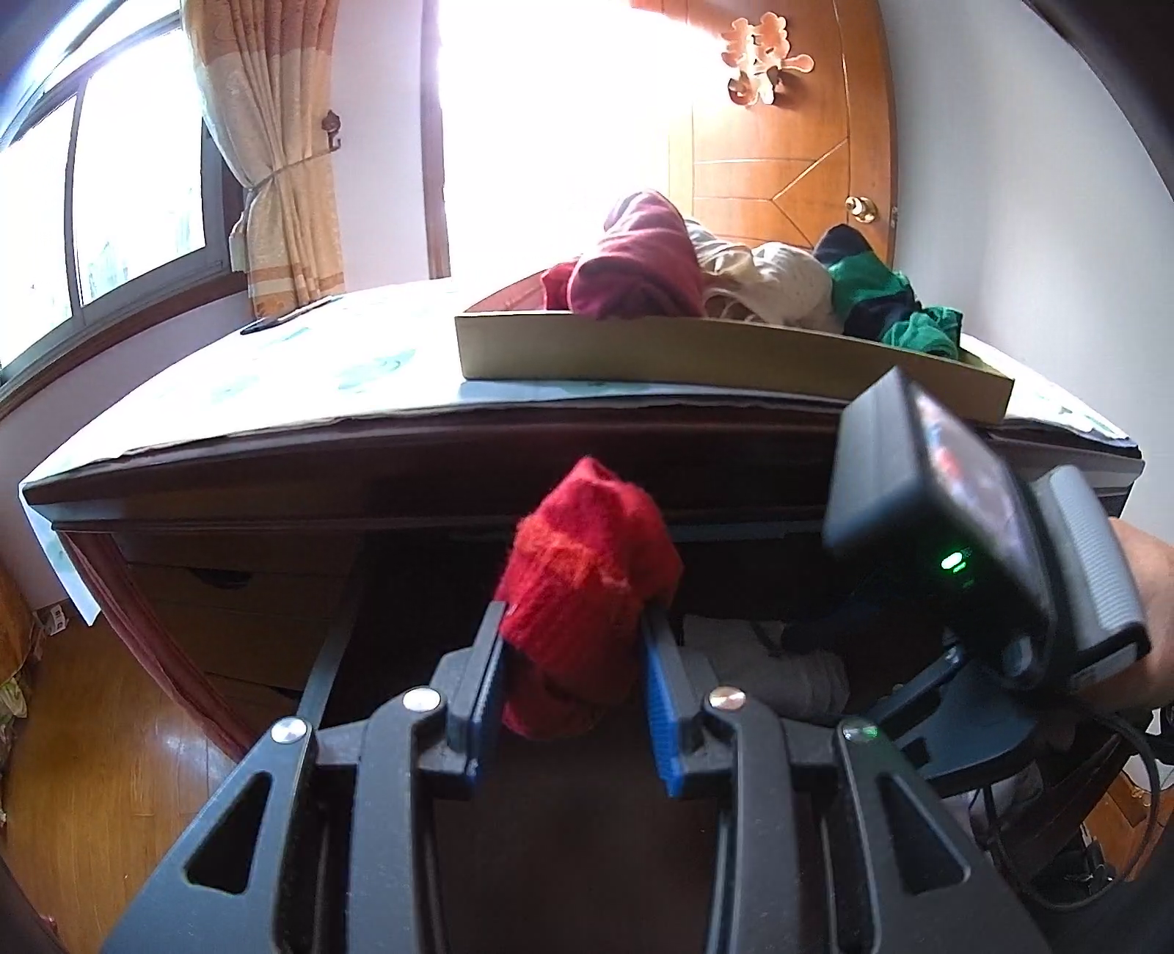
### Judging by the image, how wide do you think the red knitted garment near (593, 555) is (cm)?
3.3 cm

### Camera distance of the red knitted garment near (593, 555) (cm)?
9.4 cm or so.

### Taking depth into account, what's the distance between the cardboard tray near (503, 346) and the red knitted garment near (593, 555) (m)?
My estimate is 0.123 m.

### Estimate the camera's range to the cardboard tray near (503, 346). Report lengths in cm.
Its depth is about 18.3 cm.

